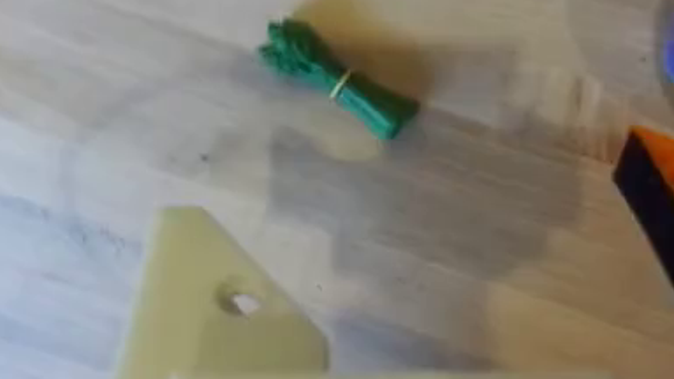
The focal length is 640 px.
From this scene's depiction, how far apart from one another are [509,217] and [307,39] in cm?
16.7

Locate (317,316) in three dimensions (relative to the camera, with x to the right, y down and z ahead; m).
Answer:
(-0.012, 0.078, 0.402)

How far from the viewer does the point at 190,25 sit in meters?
0.41

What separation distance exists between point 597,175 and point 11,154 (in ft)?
1.22

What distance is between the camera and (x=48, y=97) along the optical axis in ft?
1.34

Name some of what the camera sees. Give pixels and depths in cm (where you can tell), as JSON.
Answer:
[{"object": "bare white block", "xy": [220, 314]}, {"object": "dark green bean", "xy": [340, 85], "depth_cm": 38.6}]

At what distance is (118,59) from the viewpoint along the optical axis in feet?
1.34

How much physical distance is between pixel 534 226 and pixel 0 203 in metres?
0.34

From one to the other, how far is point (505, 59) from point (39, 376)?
0.35 meters

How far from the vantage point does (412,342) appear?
1.319 ft

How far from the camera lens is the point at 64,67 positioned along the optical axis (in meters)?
0.41

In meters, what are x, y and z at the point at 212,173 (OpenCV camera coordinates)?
(-0.080, -0.010, 0.405)

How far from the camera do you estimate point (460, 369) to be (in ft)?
1.31

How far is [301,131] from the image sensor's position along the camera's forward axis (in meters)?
0.40

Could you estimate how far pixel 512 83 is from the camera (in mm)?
402
